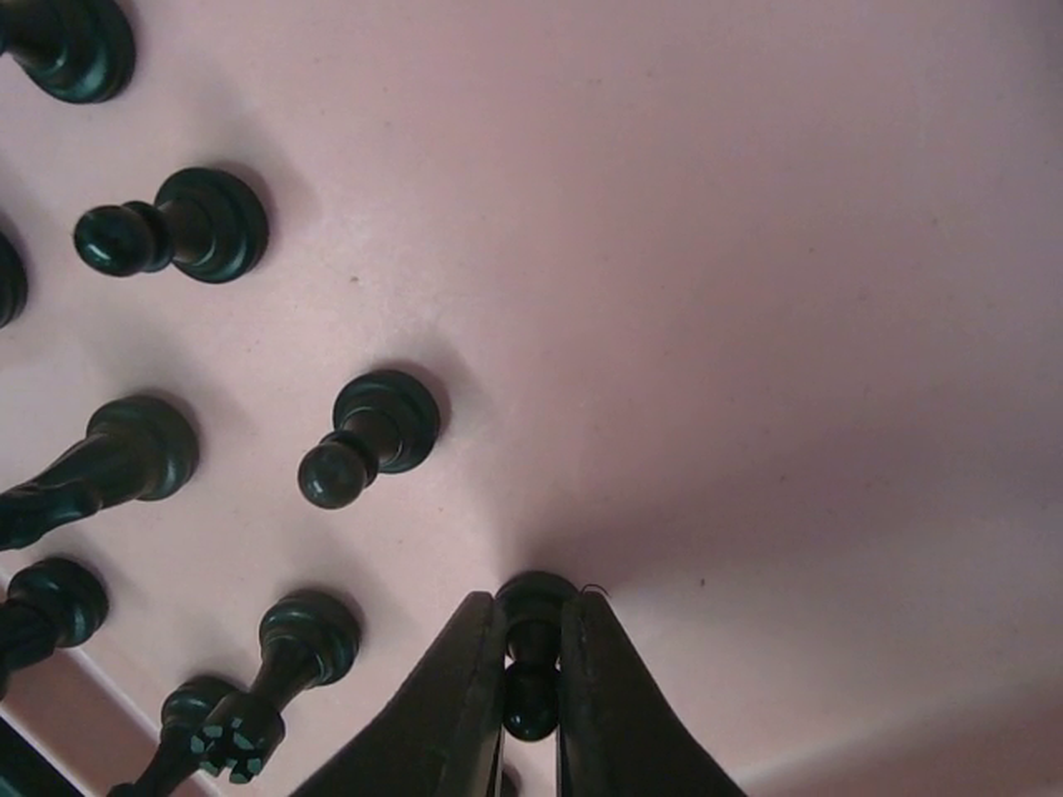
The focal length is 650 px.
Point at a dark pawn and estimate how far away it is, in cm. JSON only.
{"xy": [205, 224], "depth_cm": 8.5}
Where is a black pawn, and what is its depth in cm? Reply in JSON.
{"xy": [386, 414], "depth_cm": 9.1}
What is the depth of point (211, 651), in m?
0.123
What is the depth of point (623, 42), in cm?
7.6
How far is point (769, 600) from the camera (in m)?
0.096
